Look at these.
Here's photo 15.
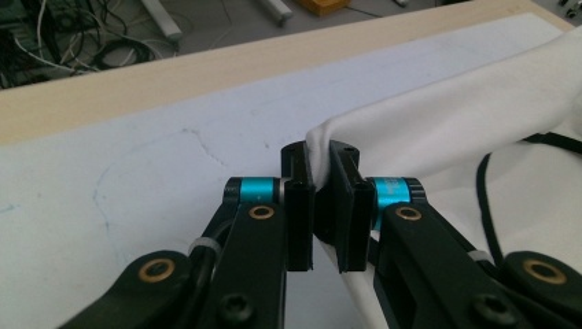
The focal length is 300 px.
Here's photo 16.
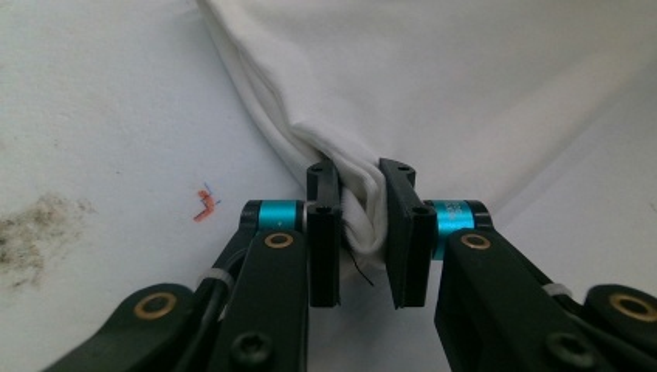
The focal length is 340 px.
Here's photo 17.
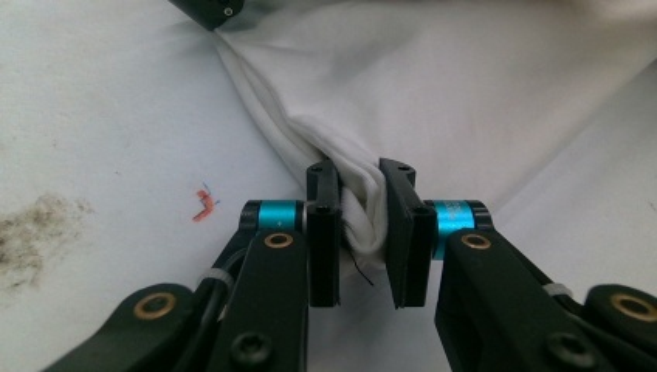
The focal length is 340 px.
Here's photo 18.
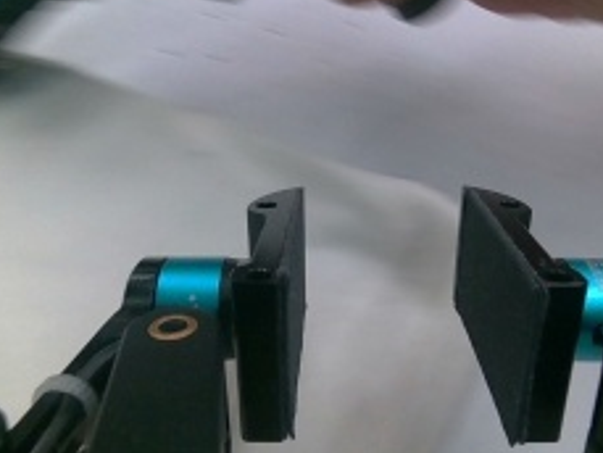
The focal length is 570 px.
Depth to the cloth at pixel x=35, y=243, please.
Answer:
roughly 175 mm
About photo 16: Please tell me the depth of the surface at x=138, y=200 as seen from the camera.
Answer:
roughly 110 mm
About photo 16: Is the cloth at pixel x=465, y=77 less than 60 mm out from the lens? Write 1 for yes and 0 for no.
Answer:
0
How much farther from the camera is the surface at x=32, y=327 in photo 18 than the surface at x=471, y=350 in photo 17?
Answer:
94 mm
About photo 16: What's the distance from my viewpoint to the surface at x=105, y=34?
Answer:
roughly 149 mm
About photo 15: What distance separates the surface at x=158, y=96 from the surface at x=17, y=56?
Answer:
roughly 1180 mm
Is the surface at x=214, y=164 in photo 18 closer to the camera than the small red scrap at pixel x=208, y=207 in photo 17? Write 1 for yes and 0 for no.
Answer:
0
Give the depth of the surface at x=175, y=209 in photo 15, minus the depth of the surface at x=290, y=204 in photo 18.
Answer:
79 mm
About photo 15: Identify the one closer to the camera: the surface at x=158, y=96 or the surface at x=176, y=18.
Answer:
the surface at x=158, y=96
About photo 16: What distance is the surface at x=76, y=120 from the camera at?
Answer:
roughly 124 mm
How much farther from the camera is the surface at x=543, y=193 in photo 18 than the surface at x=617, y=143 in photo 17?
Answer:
48 mm
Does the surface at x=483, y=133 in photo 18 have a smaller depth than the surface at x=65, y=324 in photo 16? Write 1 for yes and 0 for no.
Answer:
0
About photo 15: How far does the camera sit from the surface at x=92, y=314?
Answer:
roughly 47 mm
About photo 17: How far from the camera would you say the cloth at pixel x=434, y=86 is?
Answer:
roughly 137 mm
